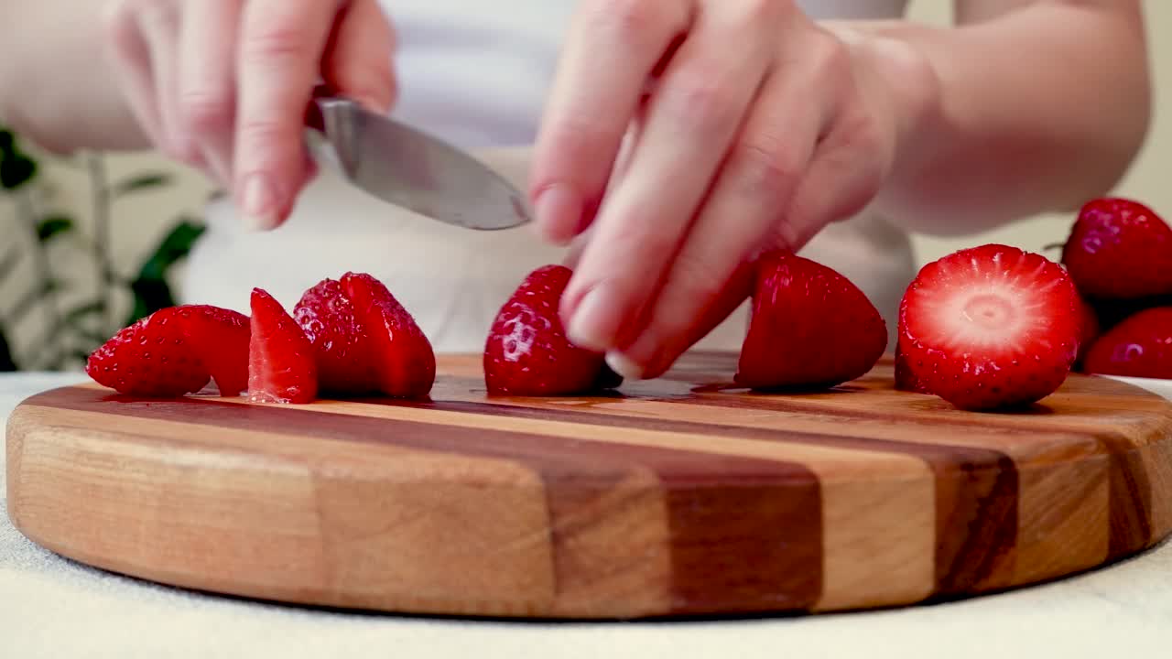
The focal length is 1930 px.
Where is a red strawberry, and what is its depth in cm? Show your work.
Pixel: (991, 328)
Opposite edges: (899, 334), (1079, 322)
Size in pixels = √((1079 − 899)² + (334 − 322)²) = 180 px
Actual size ≈ 3.7 cm
Distance = focal length × actual size / size in pixels = 1930 × 3.7 / 180 = 39.7 cm
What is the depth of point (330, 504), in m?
0.321
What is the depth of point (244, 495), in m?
0.327
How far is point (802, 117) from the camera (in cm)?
41.9
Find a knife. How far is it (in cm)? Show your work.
Pixel: (414, 167)
Opposite edges: (306, 113), (524, 223)
Size in pixels = √((524 − 306)² + (223 − 113)²) = 244 px
Actual size ≈ 5.7 cm
Distance = focal length × actual size / size in pixels = 1930 × 5.7 / 244 = 45.1 cm
